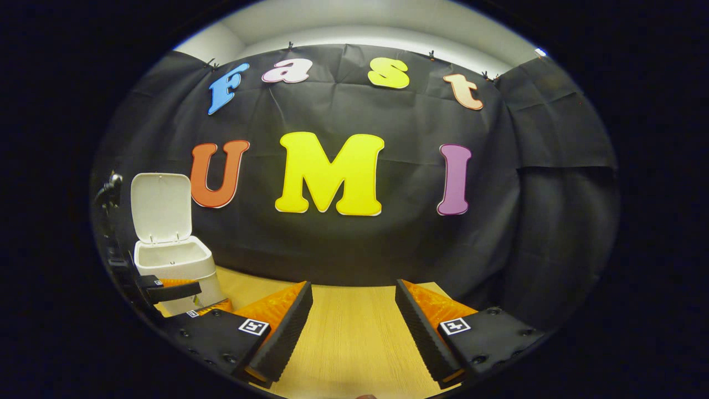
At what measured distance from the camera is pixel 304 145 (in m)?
0.557

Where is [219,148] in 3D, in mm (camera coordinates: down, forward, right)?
(-264, 532, -569)

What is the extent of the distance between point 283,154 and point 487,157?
2.708 ft

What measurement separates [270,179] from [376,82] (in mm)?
605

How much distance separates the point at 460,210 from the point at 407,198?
231 millimetres

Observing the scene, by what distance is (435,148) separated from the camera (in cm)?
57.2

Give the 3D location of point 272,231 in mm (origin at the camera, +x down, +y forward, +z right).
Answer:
(109, 572, -297)

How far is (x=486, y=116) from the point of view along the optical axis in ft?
1.892

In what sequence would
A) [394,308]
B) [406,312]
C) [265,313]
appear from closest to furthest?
[265,313], [406,312], [394,308]

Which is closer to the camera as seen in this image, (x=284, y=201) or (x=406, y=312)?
(x=406, y=312)

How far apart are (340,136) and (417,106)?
339 mm

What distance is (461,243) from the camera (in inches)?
24.32

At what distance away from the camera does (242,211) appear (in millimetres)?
553

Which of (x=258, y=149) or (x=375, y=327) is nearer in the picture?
(x=375, y=327)

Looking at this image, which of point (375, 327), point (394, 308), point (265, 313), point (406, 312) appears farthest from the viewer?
point (394, 308)

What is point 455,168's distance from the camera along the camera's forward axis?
0.580m

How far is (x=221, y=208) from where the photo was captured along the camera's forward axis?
54.4 centimetres

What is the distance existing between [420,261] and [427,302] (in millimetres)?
590

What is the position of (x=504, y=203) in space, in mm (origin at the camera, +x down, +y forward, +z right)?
(-6, 596, 676)

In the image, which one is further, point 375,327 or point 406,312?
point 375,327

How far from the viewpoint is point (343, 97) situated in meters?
0.550

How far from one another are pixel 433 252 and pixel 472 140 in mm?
555

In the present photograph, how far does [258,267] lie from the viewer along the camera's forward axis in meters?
0.587
